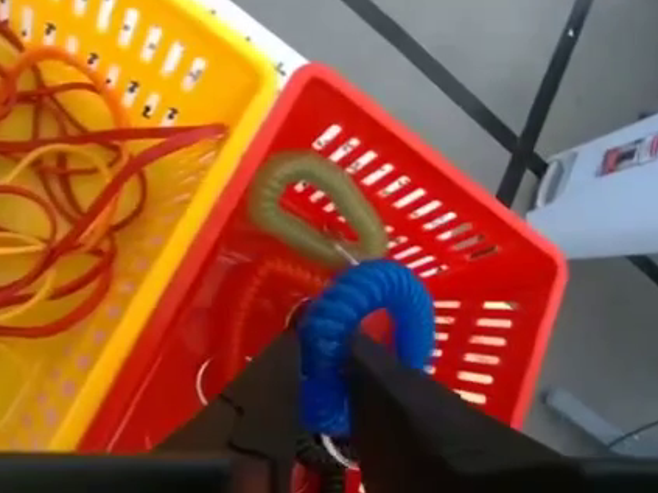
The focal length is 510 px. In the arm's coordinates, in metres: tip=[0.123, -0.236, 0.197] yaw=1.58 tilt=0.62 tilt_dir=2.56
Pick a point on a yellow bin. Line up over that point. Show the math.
Yellow bin: pixel (122, 76)
Where the gripper would land: (330, 351)
Gap right in the picture: about -0.043 m
Gap up in the picture: about 0.082 m
Picture right, in the arm's axes = (cos(yaw), sin(yaw)) = (cos(1.58), sin(1.58)) = (-0.009, 1.000)
Picture up, in the arm's axes = (-sin(yaw), cos(yaw)) = (-1.000, -0.009)
Move = gap right * picture right + gap up * picture up = -0.043 * (-0.009, 1.000) + 0.082 * (-1.000, -0.009) = (-0.082, -0.044) m
New position = tip + move = (0.123, -0.236) + (-0.082, -0.044) = (0.041, -0.280) m
Length of the move = sqrt((-0.082)^2 + (-0.044)^2) = 0.093 m
Already lined up (within 0.02 m)? 0.093 >= 0.02, so no
